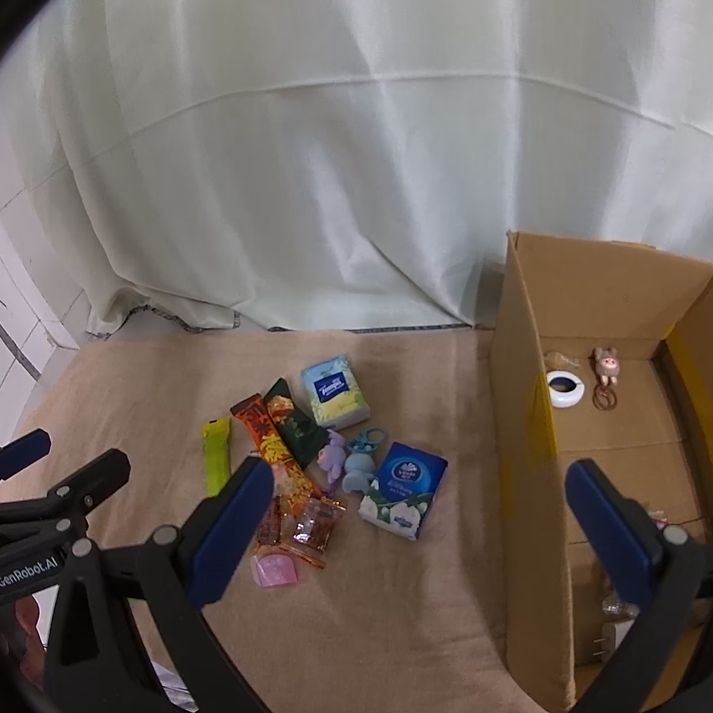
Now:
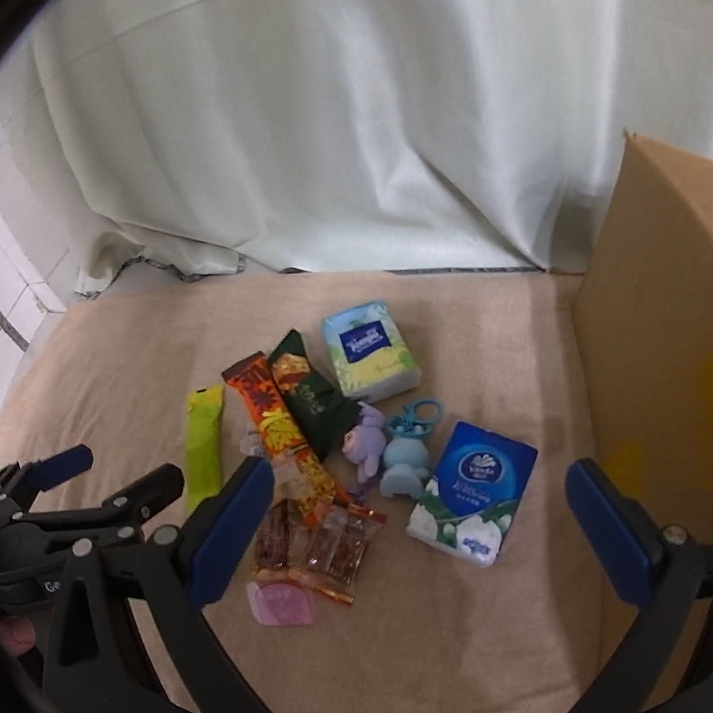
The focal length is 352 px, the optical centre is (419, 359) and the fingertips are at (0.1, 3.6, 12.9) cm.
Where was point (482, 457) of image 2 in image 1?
[408, 465]
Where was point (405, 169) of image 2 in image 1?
[359, 253]
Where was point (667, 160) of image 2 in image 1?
[546, 247]
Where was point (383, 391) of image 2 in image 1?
[344, 422]
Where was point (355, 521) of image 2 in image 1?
[325, 509]
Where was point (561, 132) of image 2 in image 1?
[475, 223]
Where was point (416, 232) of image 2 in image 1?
[371, 298]
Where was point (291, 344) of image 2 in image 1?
[279, 388]
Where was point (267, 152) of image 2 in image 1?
[255, 239]
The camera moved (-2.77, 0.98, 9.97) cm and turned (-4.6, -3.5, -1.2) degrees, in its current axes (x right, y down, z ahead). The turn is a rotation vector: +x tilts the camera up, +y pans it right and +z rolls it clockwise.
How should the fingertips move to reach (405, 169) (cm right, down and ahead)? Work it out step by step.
Match in image 1: (359, 253)
Lens distortion: too large to triangulate
Depth ≈ 24.6 cm
Right of the camera ≈ -1.1 cm
Down from the camera ≈ -14.8 cm
From the fingertips = (right, down, depth) − fingertips = (-1.1, -14.8, 24.6) − (0.1, 3.6, 12.9) = (-1.2, -18.4, 11.7) cm
Would closing now pinch that exact spot? no
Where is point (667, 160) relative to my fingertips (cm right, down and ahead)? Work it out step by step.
Match in image 1: (546, 247)
Lens distortion: too large to triangulate
Depth ≈ 14.4 cm
Right of the camera ≈ 14.8 cm
Down from the camera ≈ -11.9 cm
From the fingertips = (right, down, depth) − fingertips = (14.8, -11.9, 14.4) − (0.1, 3.6, 12.9) = (14.7, -15.5, 1.5) cm
Would closing now pinch that exact spot? no
